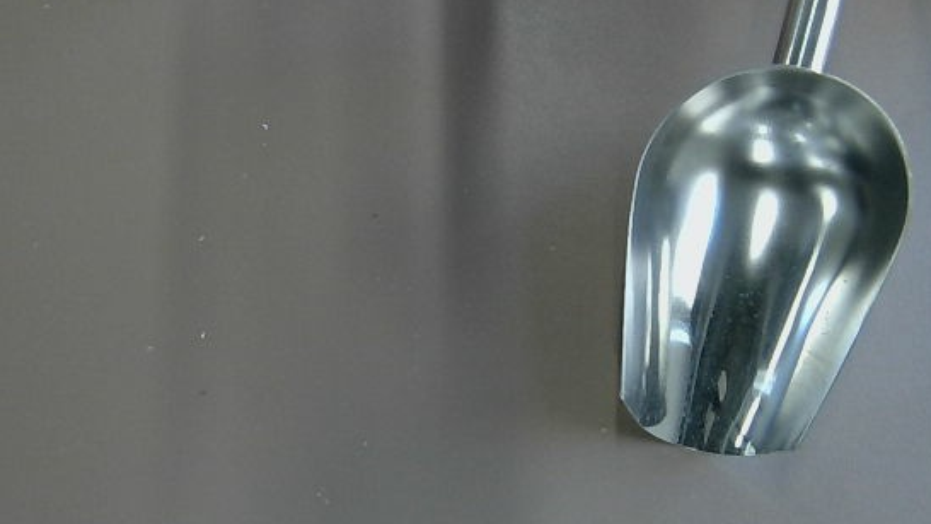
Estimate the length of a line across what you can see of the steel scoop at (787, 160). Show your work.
True size ≈ 9.0 cm
Edge pixels: (652, 138), (909, 181)
Apparent size = √((909 - 652)² + (181 - 138)²) = 261 px
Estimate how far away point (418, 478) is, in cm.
32.5
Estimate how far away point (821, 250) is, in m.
0.297
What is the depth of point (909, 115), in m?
0.322
